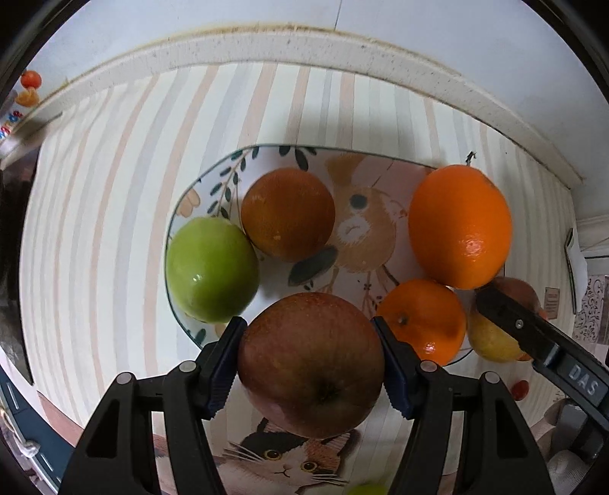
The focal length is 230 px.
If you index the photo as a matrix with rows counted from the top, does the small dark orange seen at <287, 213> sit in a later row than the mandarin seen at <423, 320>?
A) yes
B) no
B)
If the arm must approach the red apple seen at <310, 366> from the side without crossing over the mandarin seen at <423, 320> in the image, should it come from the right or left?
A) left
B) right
A)
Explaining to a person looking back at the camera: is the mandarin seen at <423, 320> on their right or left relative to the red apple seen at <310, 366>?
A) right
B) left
B)
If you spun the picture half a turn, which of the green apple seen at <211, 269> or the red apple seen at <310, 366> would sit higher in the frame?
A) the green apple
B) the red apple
B)
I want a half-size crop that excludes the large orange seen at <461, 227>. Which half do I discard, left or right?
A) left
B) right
B)
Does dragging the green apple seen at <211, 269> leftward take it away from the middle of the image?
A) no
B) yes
B)
